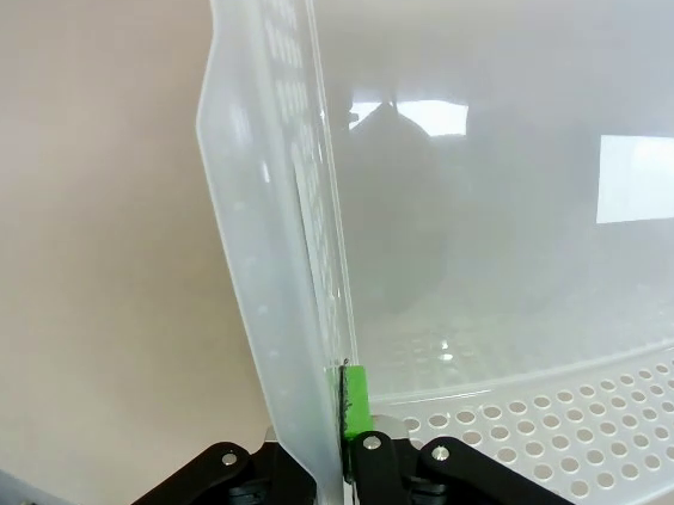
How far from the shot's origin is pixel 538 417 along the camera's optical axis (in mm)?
196

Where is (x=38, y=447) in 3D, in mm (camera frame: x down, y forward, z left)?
(178, 303, 275)

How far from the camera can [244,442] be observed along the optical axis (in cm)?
24.9

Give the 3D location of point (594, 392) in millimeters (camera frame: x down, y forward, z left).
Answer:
(76, 201, -143)

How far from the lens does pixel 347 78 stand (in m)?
0.169

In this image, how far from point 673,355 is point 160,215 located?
308 mm

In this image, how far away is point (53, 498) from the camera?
0.340 metres

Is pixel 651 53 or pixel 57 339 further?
pixel 57 339

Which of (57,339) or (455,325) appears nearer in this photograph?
(455,325)

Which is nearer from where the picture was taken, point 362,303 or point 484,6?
point 484,6

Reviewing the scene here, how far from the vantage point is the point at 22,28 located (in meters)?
0.167

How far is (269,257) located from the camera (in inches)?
3.19

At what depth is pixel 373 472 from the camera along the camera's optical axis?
0.087m

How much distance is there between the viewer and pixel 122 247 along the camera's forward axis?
20.9 cm

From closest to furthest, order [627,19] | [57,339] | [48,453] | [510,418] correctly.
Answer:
[627,19] → [510,418] → [57,339] → [48,453]

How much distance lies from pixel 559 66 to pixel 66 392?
1.193 feet

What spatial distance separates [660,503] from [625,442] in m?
0.186

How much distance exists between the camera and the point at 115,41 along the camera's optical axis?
0.551ft

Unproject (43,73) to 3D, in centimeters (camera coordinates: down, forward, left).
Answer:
(-9.6, 17.7, 15.4)

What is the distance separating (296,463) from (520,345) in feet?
0.540

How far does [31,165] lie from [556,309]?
0.300 meters

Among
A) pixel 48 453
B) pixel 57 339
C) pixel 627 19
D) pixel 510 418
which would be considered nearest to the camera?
pixel 627 19

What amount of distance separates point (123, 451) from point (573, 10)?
1.289 ft
